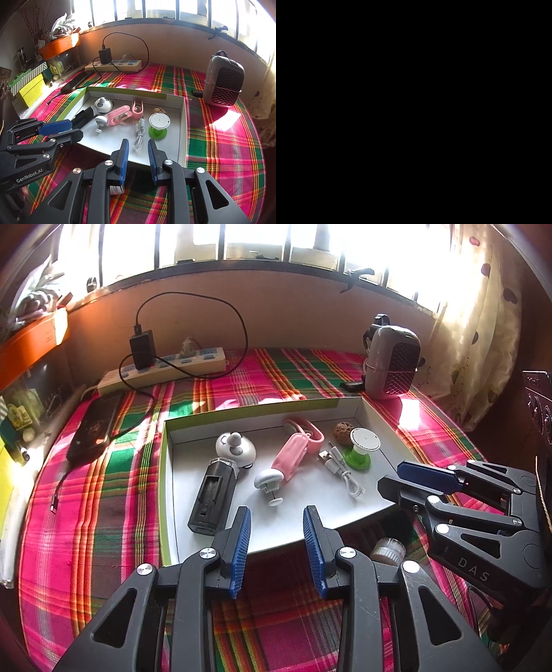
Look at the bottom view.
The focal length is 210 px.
1. What's the depth of the spot at pixel (266, 494) in this frame, in mm? A rough figure will do. Return JSON.
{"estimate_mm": 189}
2. In three-dimensional space, how far apart are the spot at pixel (247, 446) and the green-based disc located at (363, 448), in mm? A rough figure will do. Return JSON.
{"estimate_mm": 112}
3. Report the point-to-point distance between the white tray located at (172, 486) and the pink clip located at (292, 455). Report lengths in mm. A rough figure will do. Return JSON.
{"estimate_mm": 115}
4. depth of the pink clip located at (292, 455)
Report lengths in mm. A rough figure will do. Return JSON.
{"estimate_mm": 192}
5. Is the spot at pixel (194, 563) further back in the scene than the green-based disc located at (363, 448)? Return JSON.
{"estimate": false}
